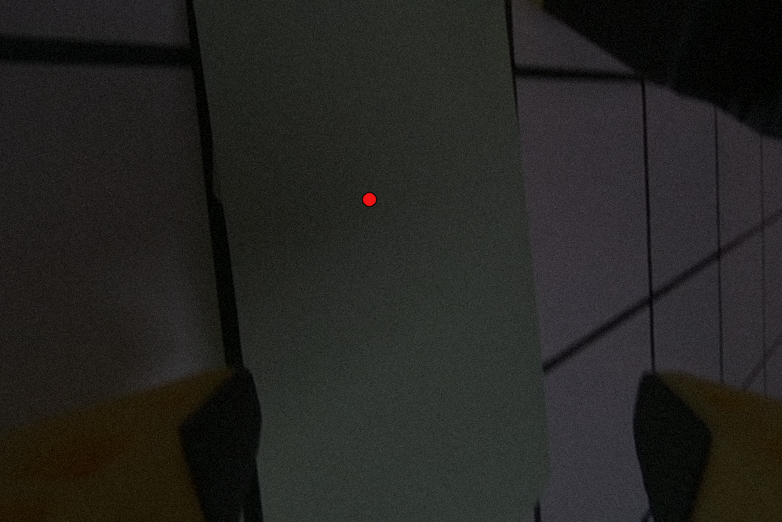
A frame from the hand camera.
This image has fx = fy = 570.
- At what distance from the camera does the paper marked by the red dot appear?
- 13.8 cm.
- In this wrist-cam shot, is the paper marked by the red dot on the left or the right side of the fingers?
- Left.
